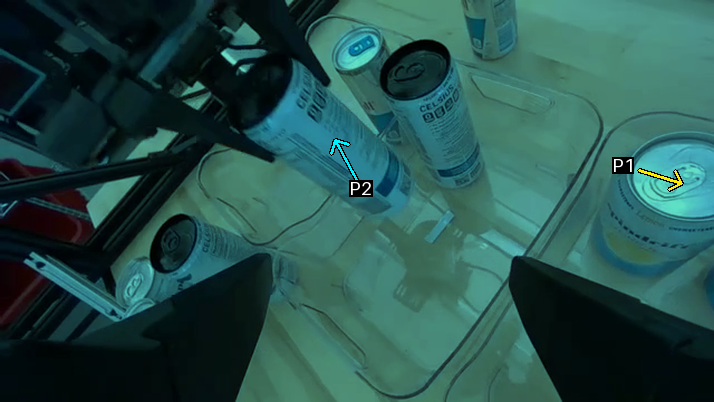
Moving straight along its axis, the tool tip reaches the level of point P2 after 13 cm.
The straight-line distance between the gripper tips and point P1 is 19 cm.
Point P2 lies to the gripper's left.
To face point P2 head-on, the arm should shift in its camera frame up.
